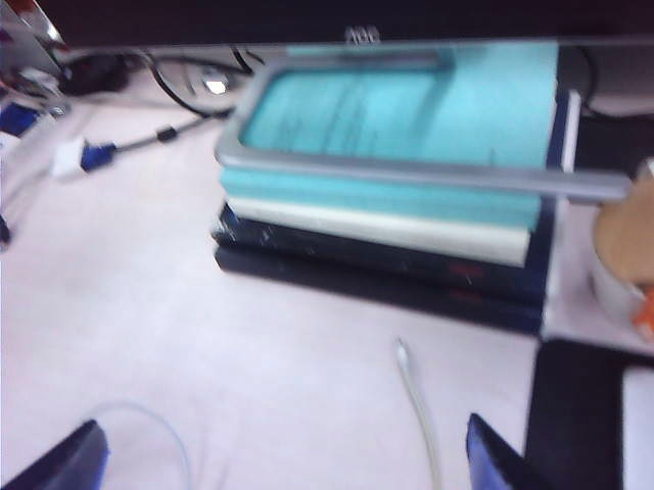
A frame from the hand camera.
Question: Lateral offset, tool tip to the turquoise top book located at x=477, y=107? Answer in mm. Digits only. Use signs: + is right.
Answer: +117

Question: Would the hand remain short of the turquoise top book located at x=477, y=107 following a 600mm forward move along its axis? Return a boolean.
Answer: False

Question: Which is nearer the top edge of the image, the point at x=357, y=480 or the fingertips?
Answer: The fingertips

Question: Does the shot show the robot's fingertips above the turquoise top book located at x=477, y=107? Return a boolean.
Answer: False

